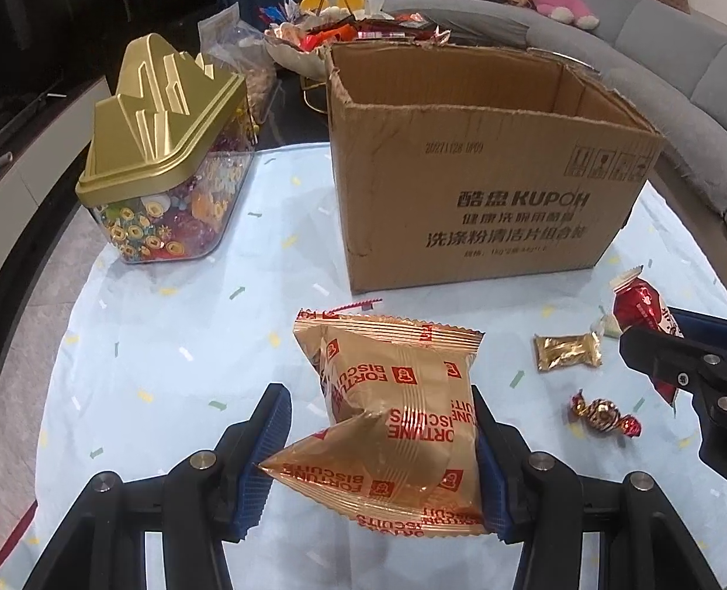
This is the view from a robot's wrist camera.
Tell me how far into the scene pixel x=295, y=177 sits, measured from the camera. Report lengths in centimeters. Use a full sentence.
Measured from the camera, pixel x=295, y=177 is 37.4 cm away.
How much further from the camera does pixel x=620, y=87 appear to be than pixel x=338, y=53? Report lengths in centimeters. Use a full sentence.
Along the optical axis, pixel x=620, y=87 is offset behind pixel x=338, y=53 by 58.9 cm.
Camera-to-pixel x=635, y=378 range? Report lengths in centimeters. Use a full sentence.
The camera sees pixel x=635, y=378 at a depth of 22.3 cm.
